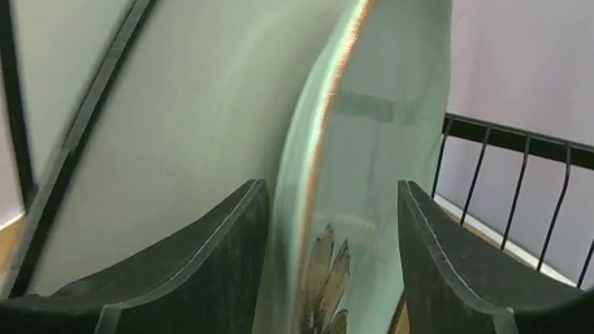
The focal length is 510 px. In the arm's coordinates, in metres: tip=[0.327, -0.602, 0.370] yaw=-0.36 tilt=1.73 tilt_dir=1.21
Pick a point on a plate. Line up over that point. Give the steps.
Plate: at (339, 294)
Going straight down, the gripper lands at: (331, 192)
Error right in the picture ≈ 0.000 m
Error up in the picture ≈ 0.009 m (measured parallel to the ground, though from here the point appears below the landing spot)
Picture right, in the arm's axes = (cos(yaw), sin(yaw)) = (cos(-0.36), sin(-0.36)) = (0.936, -0.352)
Picture up, in the arm's axes = (-sin(yaw), cos(yaw)) = (0.352, 0.936)
Move = error right * picture right + error up * picture up = 0.000 * (0.936, -0.352) + 0.009 * (0.352, 0.936) = (0.003, 0.008) m
Goal = tip + move = (0.327, -0.602) + (0.003, 0.008) = (0.330, -0.594) m
Length of the move = sqrt(0.003^2 + 0.008^2) = 0.009 m
Lined up already (within 0.02 m)? 0.009 < 0.02, so yes
